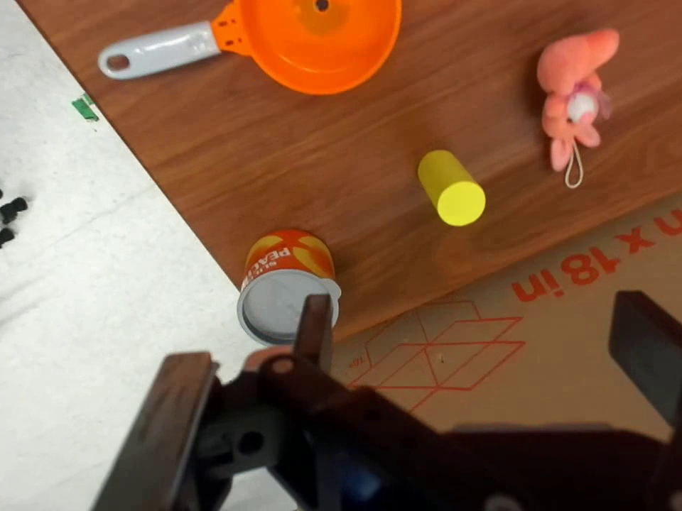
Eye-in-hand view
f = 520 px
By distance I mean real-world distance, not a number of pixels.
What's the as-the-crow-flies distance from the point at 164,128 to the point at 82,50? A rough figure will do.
6 cm
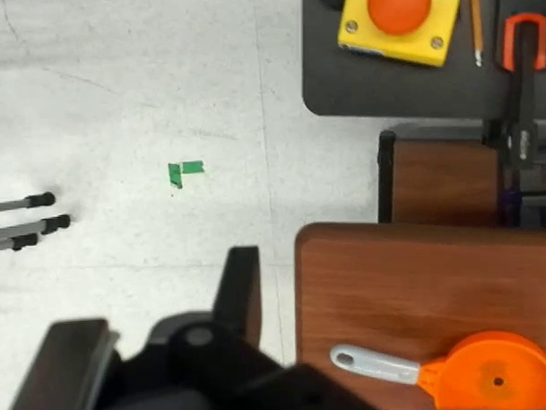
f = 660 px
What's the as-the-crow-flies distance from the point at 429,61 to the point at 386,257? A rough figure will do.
15 cm
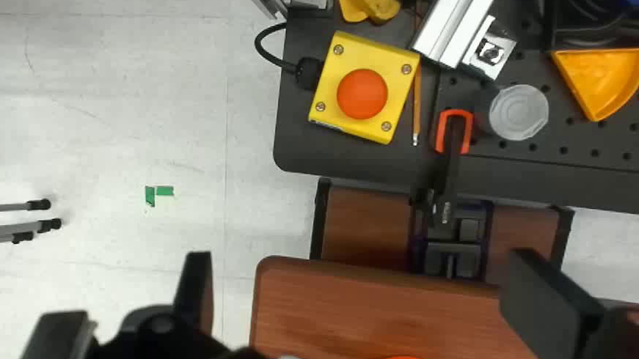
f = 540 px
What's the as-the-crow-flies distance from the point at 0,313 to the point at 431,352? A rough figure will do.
132 cm
